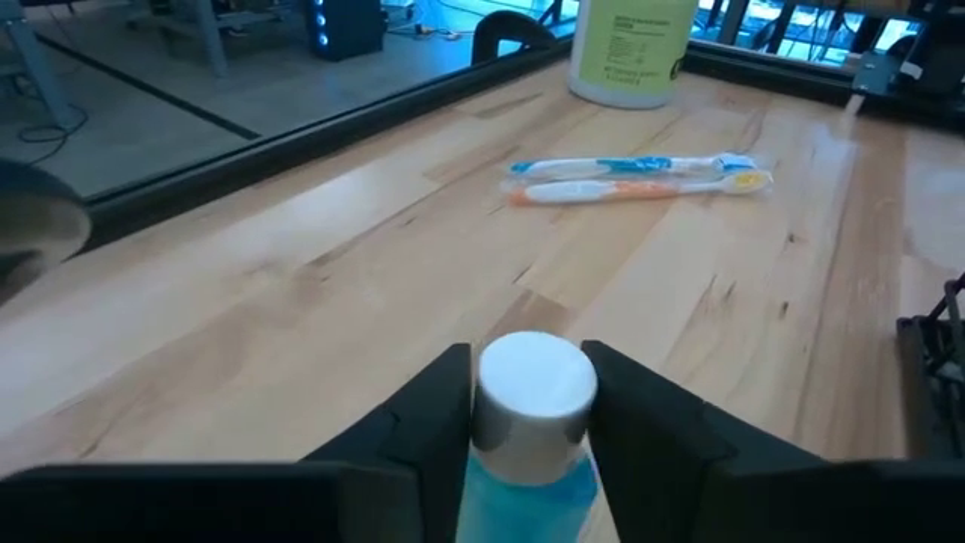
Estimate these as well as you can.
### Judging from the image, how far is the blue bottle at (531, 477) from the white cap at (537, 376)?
19 millimetres.

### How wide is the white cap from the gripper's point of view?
19 millimetres.

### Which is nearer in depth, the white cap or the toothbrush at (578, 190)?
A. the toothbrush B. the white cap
B.

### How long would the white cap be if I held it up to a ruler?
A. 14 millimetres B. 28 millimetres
B.

